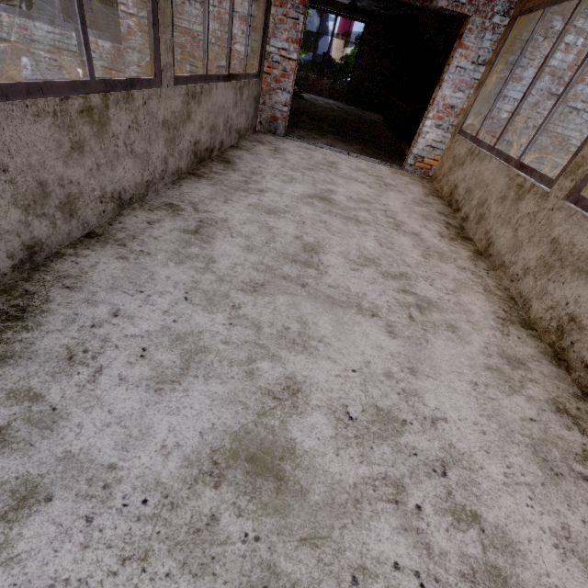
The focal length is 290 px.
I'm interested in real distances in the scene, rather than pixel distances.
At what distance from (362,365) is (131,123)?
236cm

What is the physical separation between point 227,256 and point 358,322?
1.06 metres

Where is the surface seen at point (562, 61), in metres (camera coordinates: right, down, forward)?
(4.00, -3.47, 4.38)

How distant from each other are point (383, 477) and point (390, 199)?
12.0 feet

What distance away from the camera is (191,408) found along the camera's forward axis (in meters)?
1.26

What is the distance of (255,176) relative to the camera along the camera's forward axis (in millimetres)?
3621

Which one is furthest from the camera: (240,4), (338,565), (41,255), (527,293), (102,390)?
(240,4)

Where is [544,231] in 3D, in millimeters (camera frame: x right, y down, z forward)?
(2156, -542, 2531)

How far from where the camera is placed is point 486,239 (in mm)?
3316

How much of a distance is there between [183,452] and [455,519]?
3.58 feet

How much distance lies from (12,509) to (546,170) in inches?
293

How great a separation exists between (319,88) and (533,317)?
14.7 metres

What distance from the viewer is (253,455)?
1172 mm

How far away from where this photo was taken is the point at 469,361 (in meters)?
1.88

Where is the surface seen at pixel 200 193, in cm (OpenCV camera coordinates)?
(-93, -100, 292)

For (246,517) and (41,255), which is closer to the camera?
(246,517)

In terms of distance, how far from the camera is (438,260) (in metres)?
2.92

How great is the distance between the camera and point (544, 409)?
5.58ft

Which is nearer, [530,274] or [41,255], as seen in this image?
[41,255]

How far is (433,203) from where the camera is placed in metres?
4.39

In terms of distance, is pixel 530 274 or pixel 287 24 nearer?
pixel 530 274

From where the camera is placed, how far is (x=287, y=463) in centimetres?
118

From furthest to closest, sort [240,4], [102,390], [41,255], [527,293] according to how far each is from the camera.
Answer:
[240,4] → [527,293] → [41,255] → [102,390]
